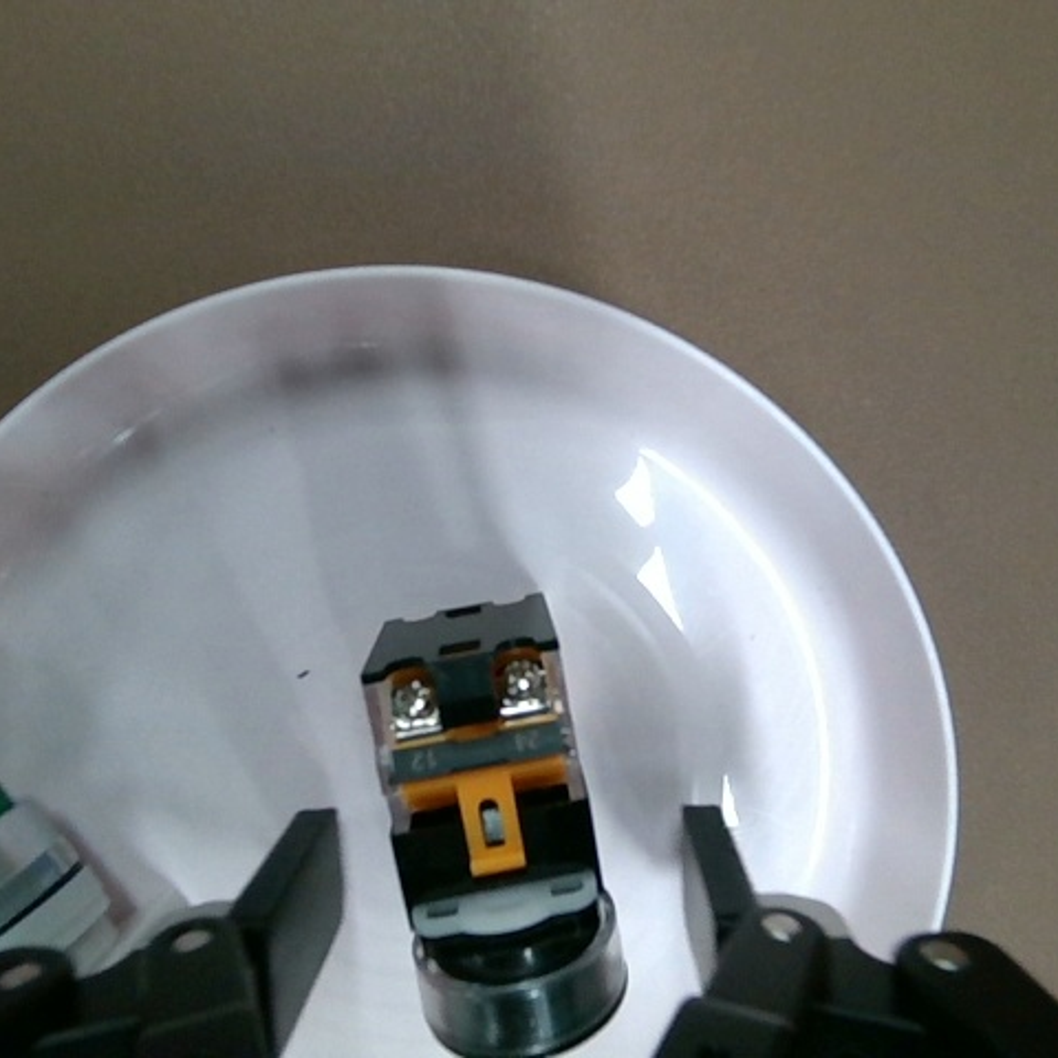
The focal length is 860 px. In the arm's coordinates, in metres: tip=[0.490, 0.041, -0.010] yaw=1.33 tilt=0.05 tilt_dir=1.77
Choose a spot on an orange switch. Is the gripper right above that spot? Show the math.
Orange switch: at (483, 794)
Where the gripper would land: (508, 843)
Offset right in the image ≈ -0.003 m
Offset up in the image ≈ 0.025 m
Image right, in the arm's axes = (cos(yaw), sin(yaw)) = (cos(1.33), sin(1.33)) = (0.238, 0.971)
Image up, in the arm's axes = (-sin(yaw), cos(yaw)) = (-0.971, 0.238)
Move = offset right × image right + offset up × image up = -0.003 × (0.238, 0.971) + 0.025 × (-0.971, 0.238) = (-0.025, 0.003) m
New position = tip + move = (0.490, 0.041) + (-0.025, 0.003) = (0.465, 0.044) m
Distance to move = √((-0.025)² + 0.003²) = 0.025 m
Lined up (within 0.02 m)? 0.025 ≥ 0.02, so no
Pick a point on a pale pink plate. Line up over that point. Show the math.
Pale pink plate: at (825, 508)
Where the gripper would land: (508, 843)
Offset right in the image ≈ 0.055 m
Offset up in the image ≈ 0.065 m
Image right, in the arm's axes = (cos(yaw), sin(yaw)) = (cos(1.33), sin(1.33)) = (0.238, 0.971)
Image up, in the arm's axes = (-sin(yaw), cos(yaw)) = (-0.971, 0.238)
Move = offset right × image right + offset up × image up = 0.055 × (0.238, 0.971) + 0.065 × (-0.971, 0.238) = (-0.050, 0.069) m
New position = tip + move = (0.490, 0.041) + (-0.050, 0.069) = (0.440, 0.110) m
Distance to move = √((-0.050)² + 0.069²) = 0.085 m
Lined up already (within 0.02 m)? 0.085 ≥ 0.02, so no
